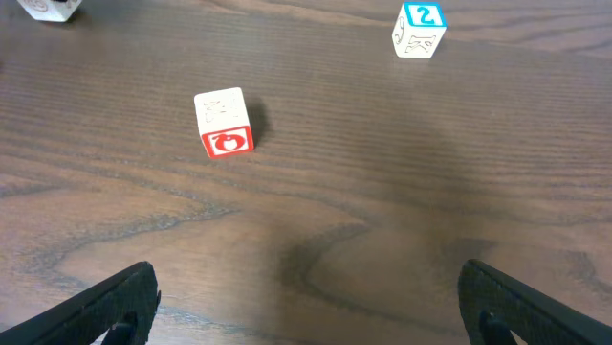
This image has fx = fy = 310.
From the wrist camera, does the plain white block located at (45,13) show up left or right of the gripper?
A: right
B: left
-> B
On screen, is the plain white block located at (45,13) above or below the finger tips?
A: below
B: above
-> B
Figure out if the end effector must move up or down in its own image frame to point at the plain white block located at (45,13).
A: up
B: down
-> A
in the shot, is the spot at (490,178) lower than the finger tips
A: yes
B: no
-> B
